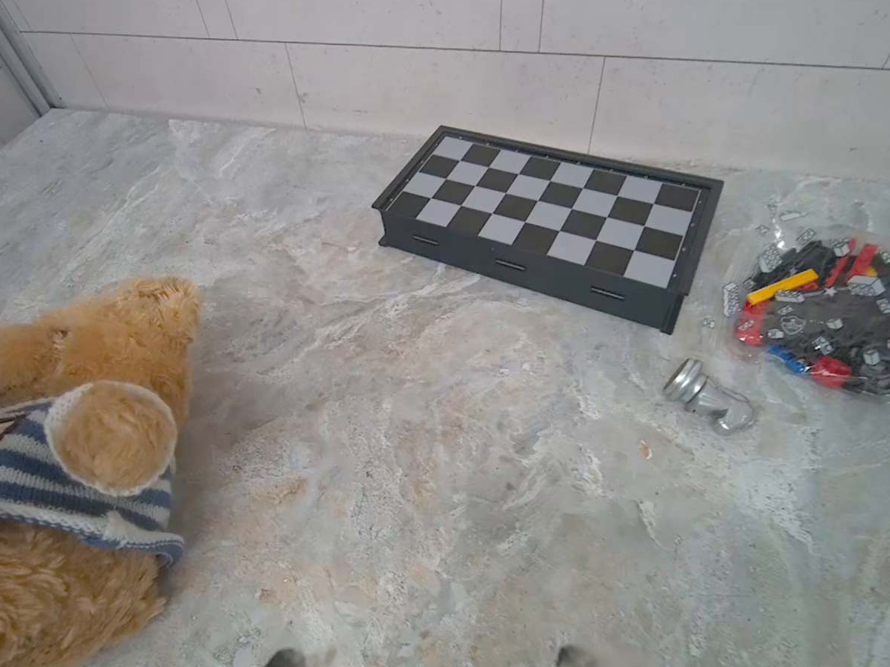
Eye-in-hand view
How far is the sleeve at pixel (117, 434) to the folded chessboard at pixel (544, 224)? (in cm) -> 31.2 cm.
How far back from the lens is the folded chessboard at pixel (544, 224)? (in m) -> 0.386 m.
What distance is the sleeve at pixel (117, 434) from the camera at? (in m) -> 0.228 m.
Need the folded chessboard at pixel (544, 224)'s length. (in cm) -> 24.9 cm.
